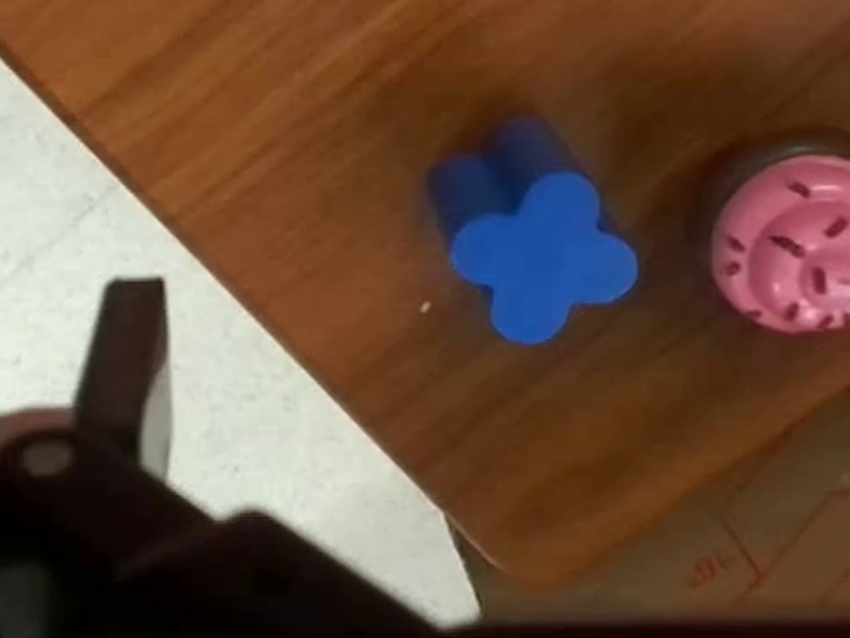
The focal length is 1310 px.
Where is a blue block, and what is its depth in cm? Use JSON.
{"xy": [544, 259], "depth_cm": 29.5}
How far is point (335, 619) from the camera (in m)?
0.087
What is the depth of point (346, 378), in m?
0.352
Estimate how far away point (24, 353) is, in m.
1.158
